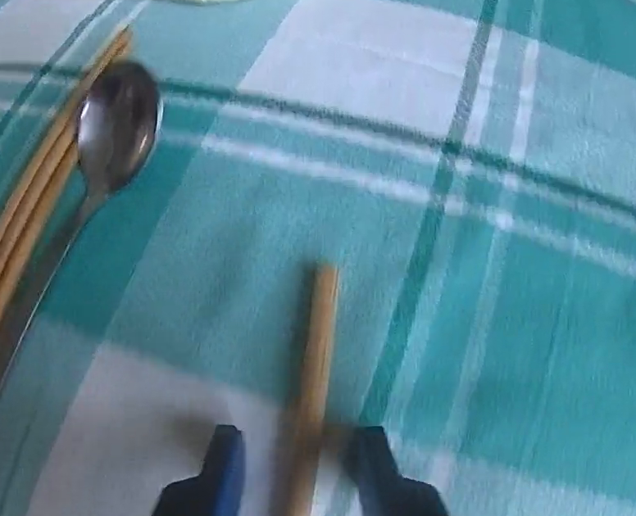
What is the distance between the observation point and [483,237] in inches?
5.83

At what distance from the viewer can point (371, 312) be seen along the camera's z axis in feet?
0.455

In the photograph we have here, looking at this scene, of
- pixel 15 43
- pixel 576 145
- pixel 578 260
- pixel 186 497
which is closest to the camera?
pixel 186 497

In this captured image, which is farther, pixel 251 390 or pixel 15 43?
pixel 15 43

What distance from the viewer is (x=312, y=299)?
140 mm

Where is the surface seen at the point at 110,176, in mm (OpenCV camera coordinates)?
(-68, -28, 156)

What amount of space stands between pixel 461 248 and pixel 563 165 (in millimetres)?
55

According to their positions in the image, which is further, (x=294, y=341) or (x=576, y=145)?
(x=576, y=145)

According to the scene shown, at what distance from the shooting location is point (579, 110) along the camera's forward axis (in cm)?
17.2

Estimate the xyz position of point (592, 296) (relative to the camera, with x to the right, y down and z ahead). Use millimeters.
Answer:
(85, 10, 139)

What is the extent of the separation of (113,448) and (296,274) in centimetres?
7.1

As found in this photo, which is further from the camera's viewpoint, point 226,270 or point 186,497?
point 226,270

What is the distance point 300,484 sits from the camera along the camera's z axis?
0.387 feet

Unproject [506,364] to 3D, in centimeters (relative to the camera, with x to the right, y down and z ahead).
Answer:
(5.3, 2.9, 13.1)

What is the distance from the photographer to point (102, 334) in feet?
0.449

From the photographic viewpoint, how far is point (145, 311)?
0.140m

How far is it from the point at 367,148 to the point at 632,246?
96 mm

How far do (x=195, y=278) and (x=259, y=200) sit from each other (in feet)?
0.104

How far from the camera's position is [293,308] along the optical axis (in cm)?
14.0

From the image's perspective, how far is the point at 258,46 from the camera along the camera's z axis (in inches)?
7.39

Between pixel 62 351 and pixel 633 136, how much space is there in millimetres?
218

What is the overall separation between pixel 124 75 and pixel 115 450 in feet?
0.381

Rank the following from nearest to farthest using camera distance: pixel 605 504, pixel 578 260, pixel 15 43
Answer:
pixel 605 504
pixel 578 260
pixel 15 43
